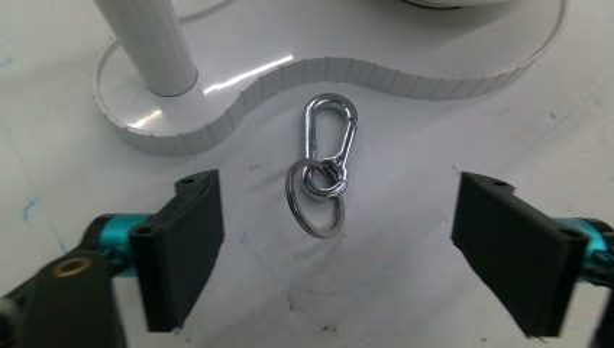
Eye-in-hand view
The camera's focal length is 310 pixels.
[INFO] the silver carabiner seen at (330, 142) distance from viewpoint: 13.5 centimetres.
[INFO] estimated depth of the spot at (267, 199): 12.2 centimetres.
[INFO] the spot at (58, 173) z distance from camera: 11.7 centimetres.
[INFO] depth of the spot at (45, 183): 11.6 centimetres.
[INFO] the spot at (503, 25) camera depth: 15.5 centimetres.
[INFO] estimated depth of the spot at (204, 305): 10.6 centimetres.
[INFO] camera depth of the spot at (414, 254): 12.0 centimetres.
